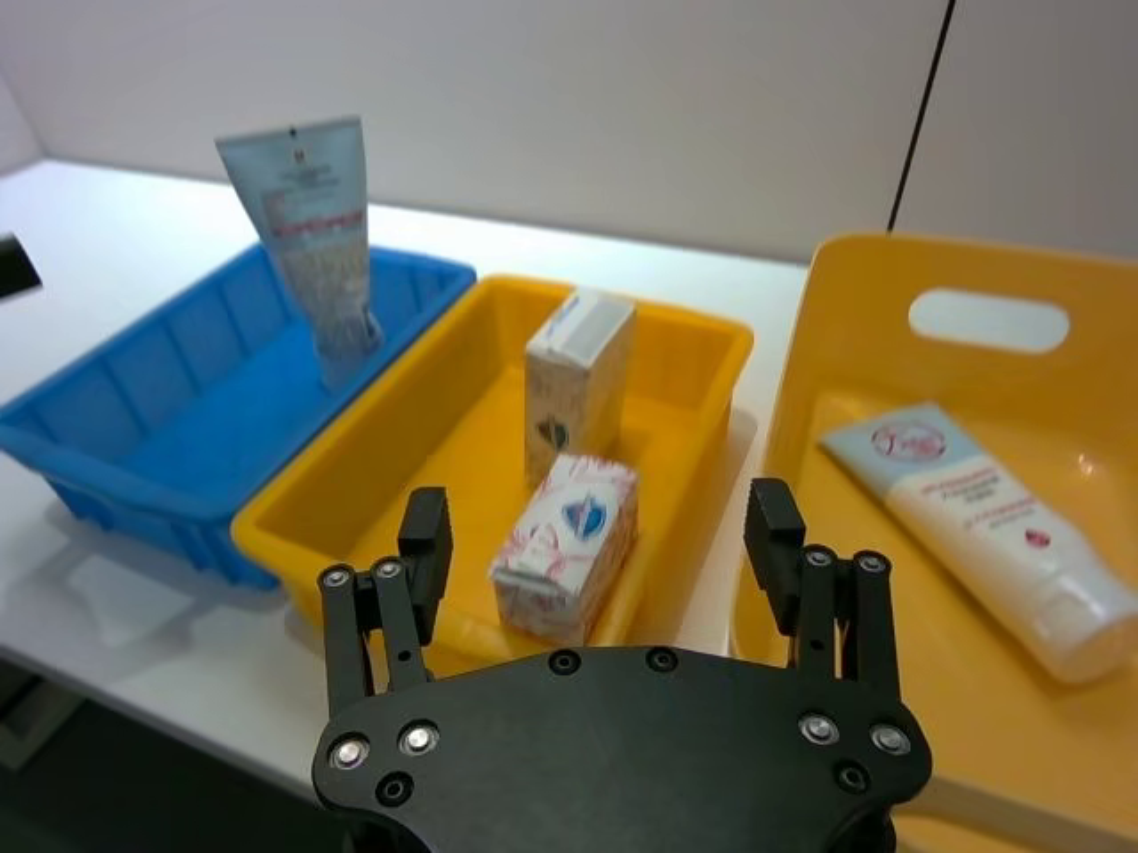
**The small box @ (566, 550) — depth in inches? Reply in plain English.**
Estimated at 9.5 in.

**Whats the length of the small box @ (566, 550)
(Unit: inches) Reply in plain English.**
It's 2.7 in long.

